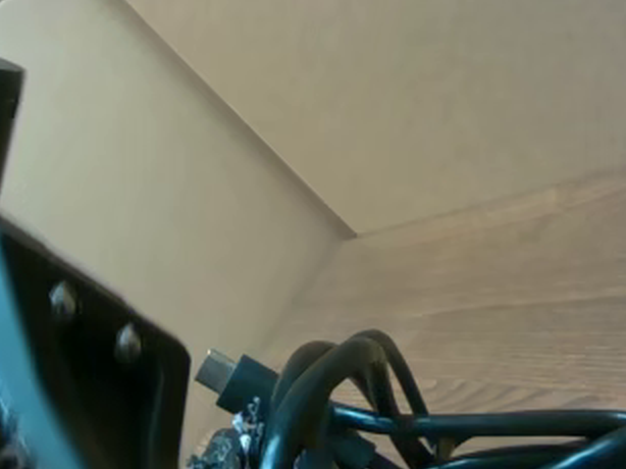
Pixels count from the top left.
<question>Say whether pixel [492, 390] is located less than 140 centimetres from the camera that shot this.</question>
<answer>yes</answer>
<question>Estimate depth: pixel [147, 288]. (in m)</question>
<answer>1.011 metres</answer>
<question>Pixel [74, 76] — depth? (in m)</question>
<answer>1.006 metres</answer>
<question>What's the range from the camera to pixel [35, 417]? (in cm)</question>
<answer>11.8 centimetres</answer>
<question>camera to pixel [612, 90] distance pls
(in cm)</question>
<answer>59.2 centimetres</answer>
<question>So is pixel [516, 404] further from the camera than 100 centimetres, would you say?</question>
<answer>no</answer>
